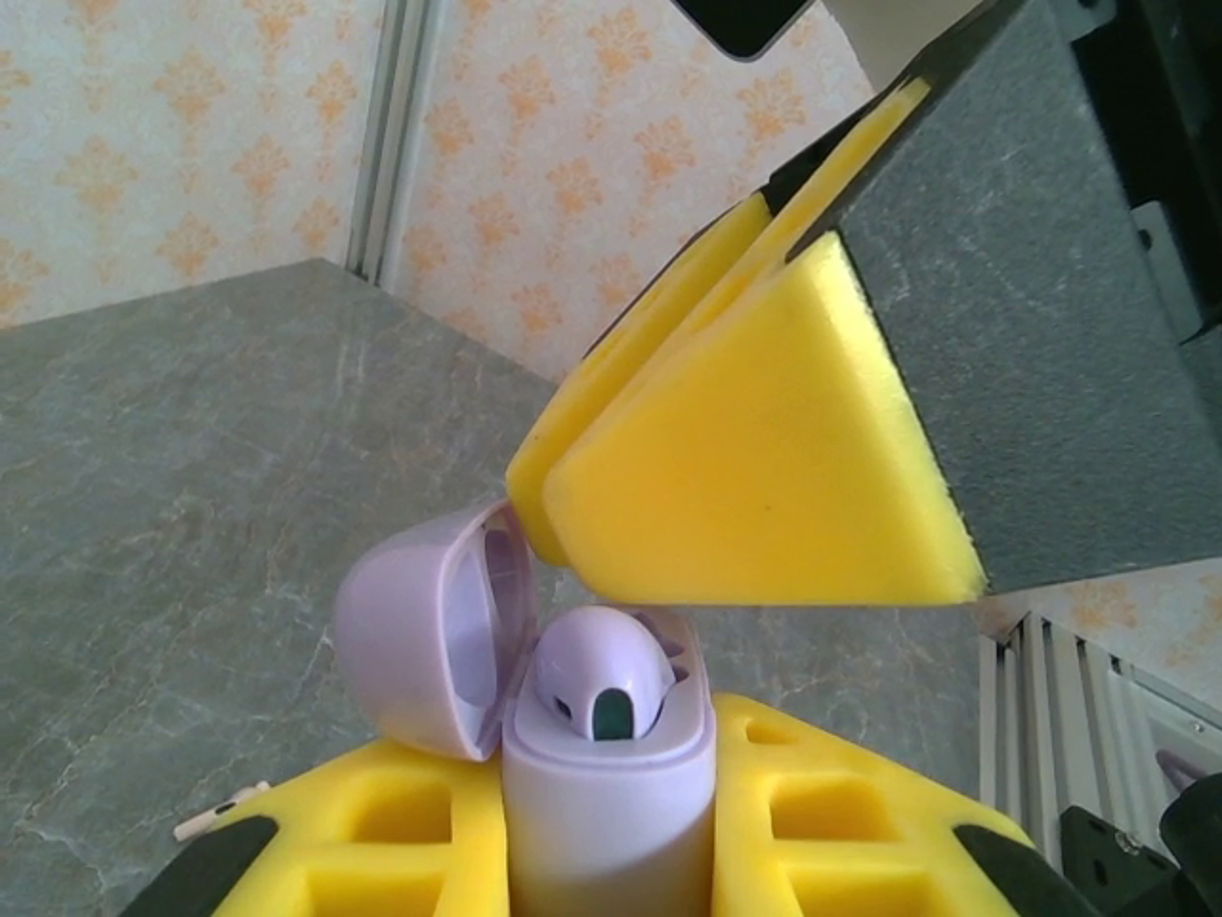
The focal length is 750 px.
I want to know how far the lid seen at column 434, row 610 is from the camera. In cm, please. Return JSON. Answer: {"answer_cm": 6.4}
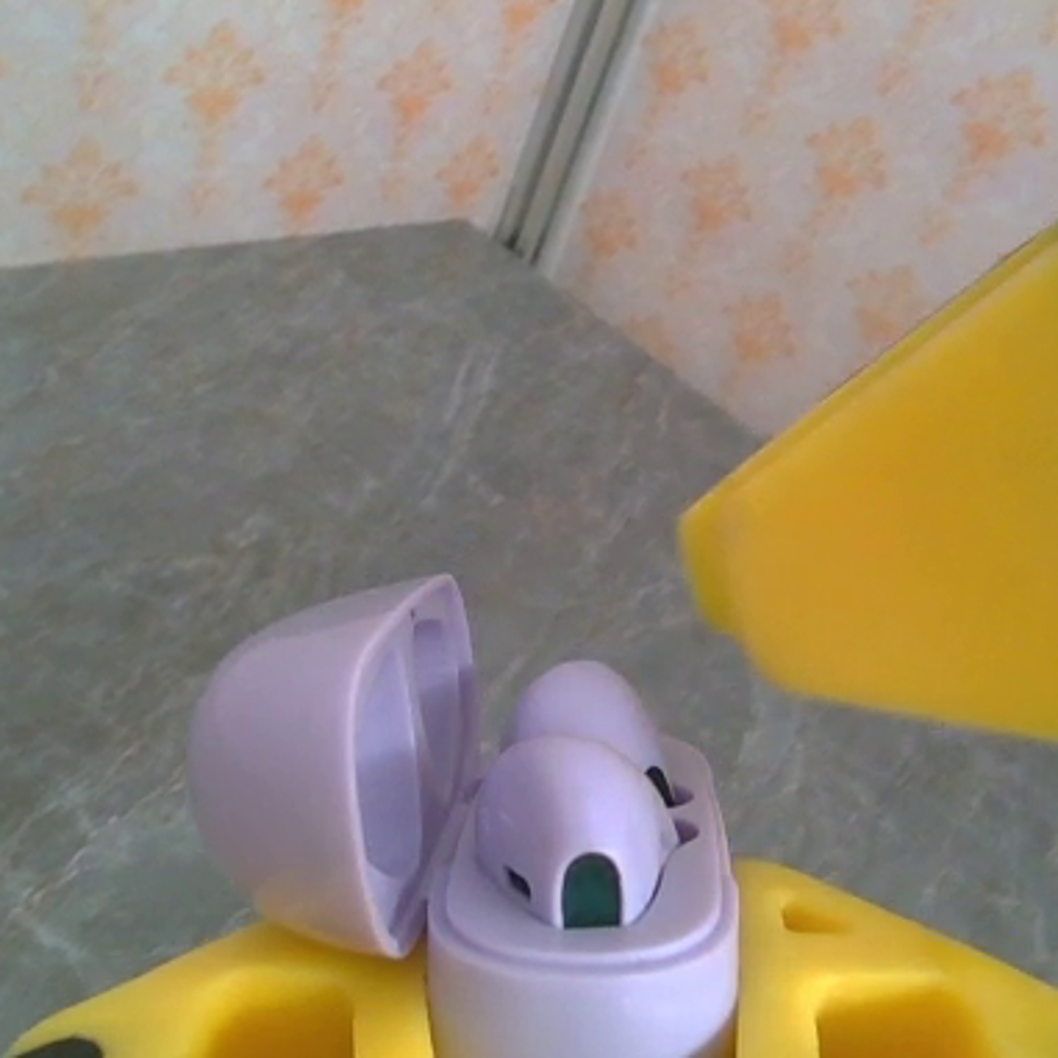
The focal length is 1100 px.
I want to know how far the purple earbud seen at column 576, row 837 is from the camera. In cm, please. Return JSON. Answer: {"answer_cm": 6.6}
